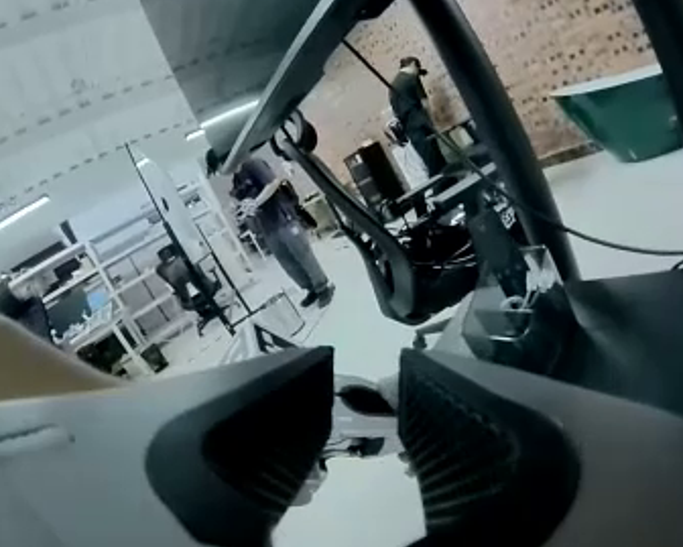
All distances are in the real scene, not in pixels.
Question: For the log: distance between point <645, 74> and point <127, 271>?
Answer: A straight line from point <645, 74> to point <127, 271> would be 5.73 meters long.

Question: For the log: distance between point <584, 92> and point <104, 62>?
Answer: A straight line from point <584, 92> to point <104, 62> would be 4.07 meters long.

Question: For the log: distance between point <316, 338> and point <423, 41>?
Answer: A straight line from point <316, 338> to point <423, 41> would be 2.97 meters long.

Question: distance from camera to point <645, 74>?
Answer: The camera is separated from point <645, 74> by 1.14 meters.

Question: Give the depth of point <173, 356> relative to the camera.
Answer: The distance from the camera to point <173, 356> is 3.38 meters.

